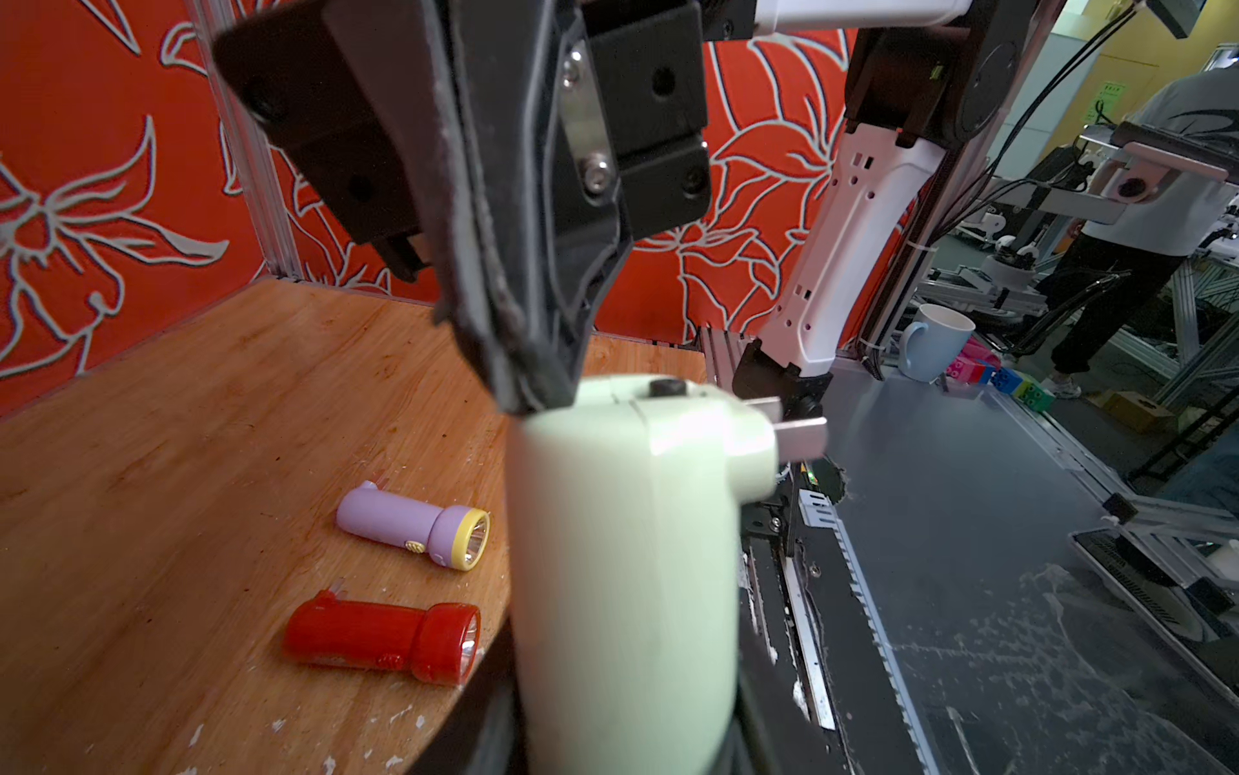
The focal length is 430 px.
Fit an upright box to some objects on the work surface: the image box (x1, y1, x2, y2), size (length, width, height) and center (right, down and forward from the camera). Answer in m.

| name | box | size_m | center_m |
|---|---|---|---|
| purple flashlight | [337, 481, 490, 571] | [0.124, 0.034, 0.043] | [-0.175, 0.112, 0.372] |

